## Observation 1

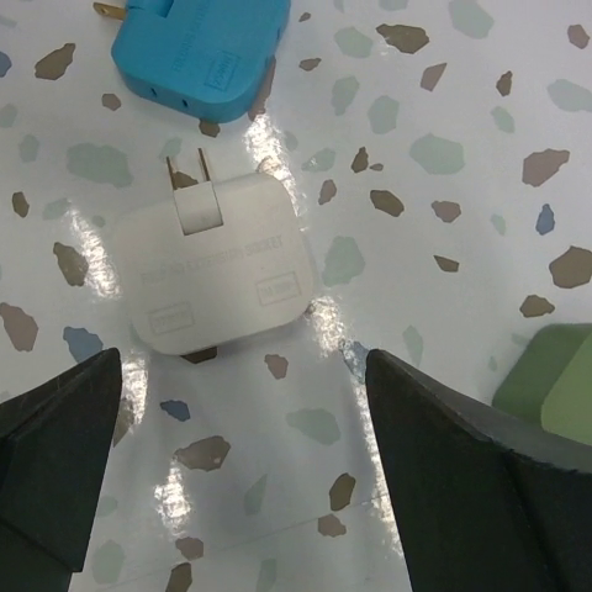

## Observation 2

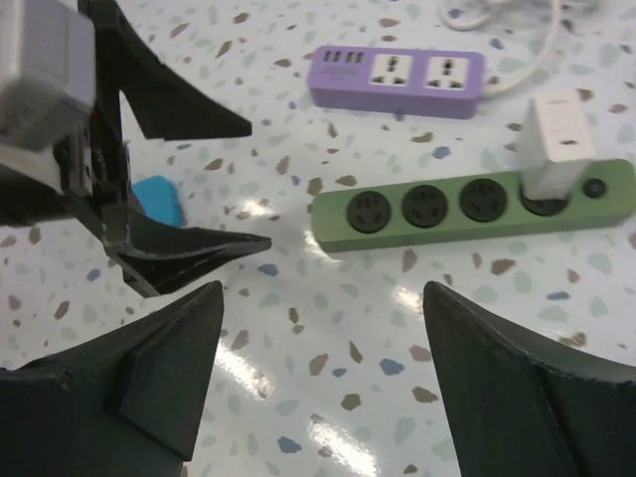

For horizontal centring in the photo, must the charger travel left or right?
left
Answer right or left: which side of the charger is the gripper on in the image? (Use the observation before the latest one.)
right
